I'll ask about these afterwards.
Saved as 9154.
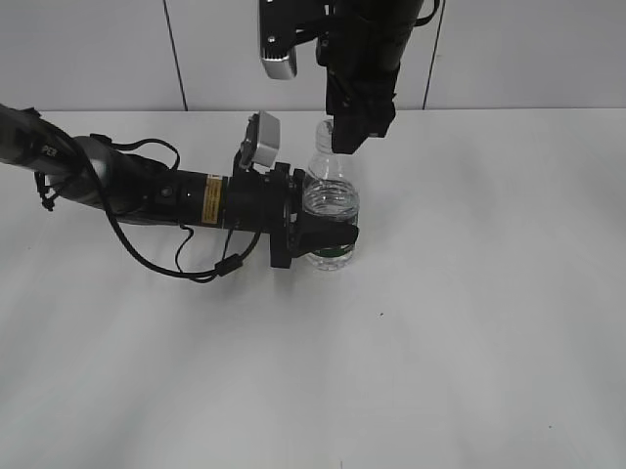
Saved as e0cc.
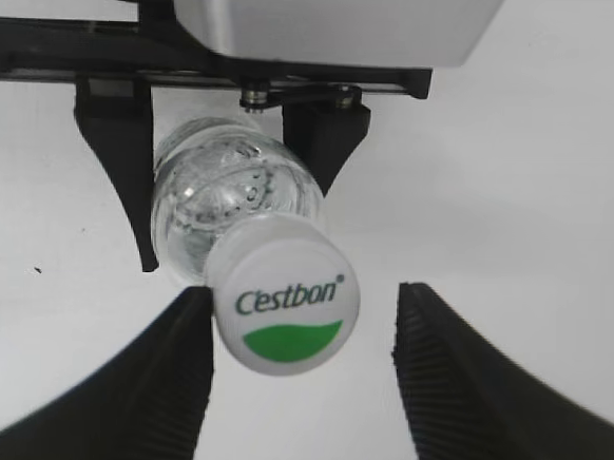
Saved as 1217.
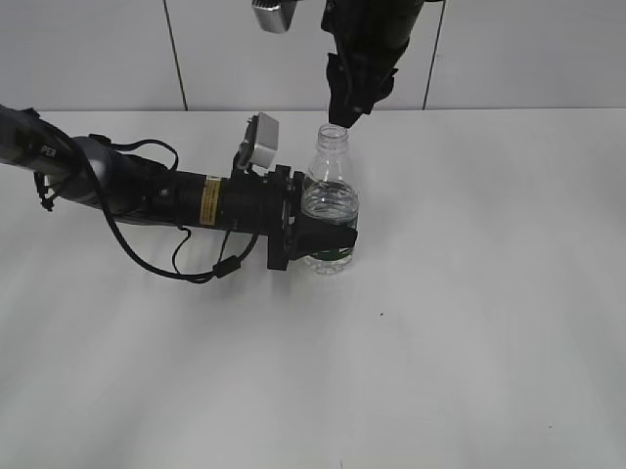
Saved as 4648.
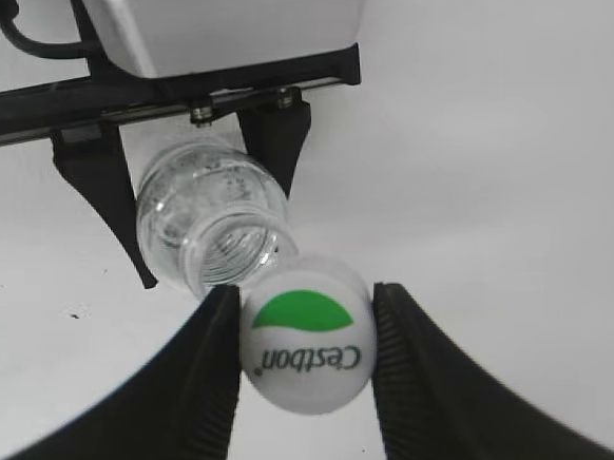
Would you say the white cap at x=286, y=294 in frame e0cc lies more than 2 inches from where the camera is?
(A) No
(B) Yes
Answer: (B)
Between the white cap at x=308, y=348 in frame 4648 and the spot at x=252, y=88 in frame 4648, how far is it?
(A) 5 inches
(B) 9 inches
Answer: (A)
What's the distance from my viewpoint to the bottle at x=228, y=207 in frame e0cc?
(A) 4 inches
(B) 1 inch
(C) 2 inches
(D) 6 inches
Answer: (D)
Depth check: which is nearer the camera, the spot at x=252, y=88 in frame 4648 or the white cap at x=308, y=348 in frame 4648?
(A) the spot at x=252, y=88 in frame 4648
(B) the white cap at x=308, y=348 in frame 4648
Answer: (B)
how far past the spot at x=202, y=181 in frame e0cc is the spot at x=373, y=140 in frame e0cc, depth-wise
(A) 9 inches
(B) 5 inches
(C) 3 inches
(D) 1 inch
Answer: (B)
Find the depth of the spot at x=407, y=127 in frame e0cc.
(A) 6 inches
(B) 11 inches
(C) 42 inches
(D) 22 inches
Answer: (B)
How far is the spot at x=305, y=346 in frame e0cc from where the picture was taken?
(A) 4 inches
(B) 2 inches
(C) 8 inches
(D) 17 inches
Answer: (A)
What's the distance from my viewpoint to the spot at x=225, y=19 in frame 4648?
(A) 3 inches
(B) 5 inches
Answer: (B)
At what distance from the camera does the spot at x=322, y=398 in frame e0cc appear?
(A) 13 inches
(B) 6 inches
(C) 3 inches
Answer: (A)
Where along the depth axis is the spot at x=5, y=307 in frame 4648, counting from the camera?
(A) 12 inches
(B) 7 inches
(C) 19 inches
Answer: (A)
